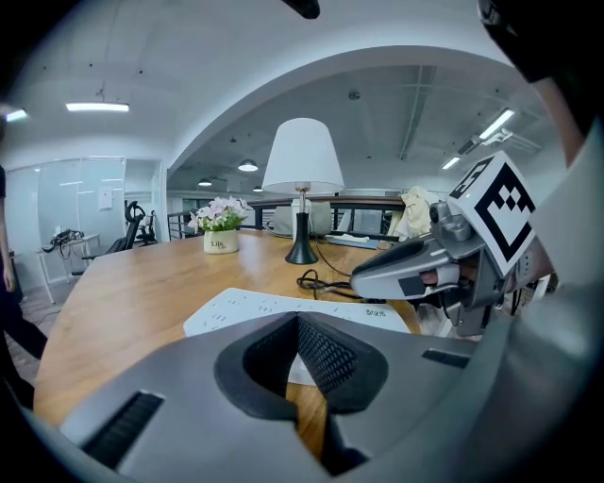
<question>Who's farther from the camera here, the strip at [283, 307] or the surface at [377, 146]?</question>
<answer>the surface at [377, 146]</answer>
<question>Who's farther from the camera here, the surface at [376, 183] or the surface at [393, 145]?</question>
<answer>the surface at [376, 183]</answer>
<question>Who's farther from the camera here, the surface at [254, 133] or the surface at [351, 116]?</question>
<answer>the surface at [254, 133]</answer>
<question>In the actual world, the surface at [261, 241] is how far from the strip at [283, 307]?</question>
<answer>1.7 feet</answer>
